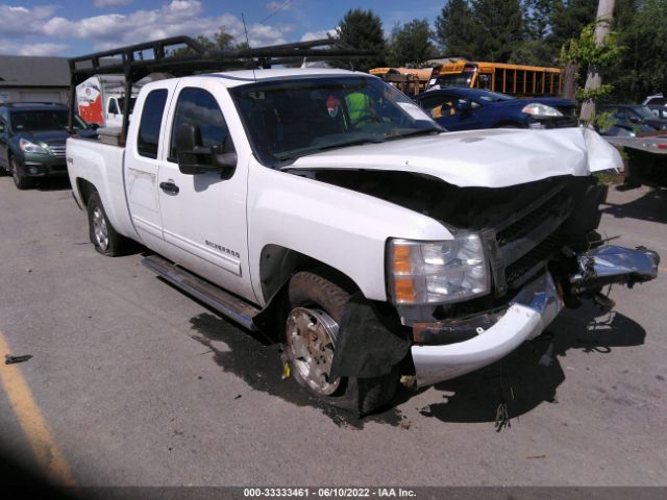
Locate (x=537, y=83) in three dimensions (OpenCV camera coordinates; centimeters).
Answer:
(1114, -909, 2977)

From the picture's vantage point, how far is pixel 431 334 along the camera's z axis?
2.60 metres

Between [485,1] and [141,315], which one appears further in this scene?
[485,1]

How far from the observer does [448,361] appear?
8.46 feet

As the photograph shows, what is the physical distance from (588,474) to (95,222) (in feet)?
19.5

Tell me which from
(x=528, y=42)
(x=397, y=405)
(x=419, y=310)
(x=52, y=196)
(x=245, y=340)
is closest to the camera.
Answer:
(x=419, y=310)

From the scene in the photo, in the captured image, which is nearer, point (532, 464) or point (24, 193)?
point (532, 464)

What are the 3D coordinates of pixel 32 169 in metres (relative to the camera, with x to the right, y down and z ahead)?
(-6.56, -1.76, 11.88)

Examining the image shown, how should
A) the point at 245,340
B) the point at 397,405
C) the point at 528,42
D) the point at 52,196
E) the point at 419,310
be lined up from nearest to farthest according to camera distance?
1. the point at 419,310
2. the point at 397,405
3. the point at 245,340
4. the point at 52,196
5. the point at 528,42

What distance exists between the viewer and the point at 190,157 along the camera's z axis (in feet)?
11.9

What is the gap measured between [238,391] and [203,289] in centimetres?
101

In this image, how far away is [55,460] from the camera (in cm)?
298

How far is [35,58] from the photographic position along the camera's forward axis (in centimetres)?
5266

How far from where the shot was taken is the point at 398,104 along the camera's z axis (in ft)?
15.0

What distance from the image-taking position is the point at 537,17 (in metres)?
66.9

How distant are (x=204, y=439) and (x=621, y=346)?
10.0 feet

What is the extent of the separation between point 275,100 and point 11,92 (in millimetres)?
54227

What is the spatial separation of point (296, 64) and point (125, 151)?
1.79 m

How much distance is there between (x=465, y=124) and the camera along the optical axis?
11.5 m

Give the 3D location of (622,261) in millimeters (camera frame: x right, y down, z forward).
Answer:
(1795, 74, 3379)

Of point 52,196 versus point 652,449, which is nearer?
point 652,449

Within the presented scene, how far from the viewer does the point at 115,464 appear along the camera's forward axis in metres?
2.93

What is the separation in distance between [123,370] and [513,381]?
8.93 feet
